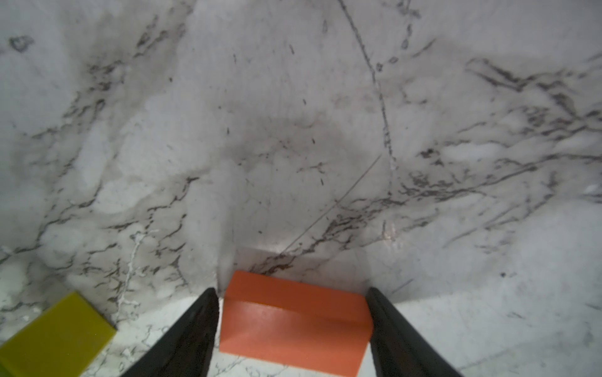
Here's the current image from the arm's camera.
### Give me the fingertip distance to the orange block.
0.4 in

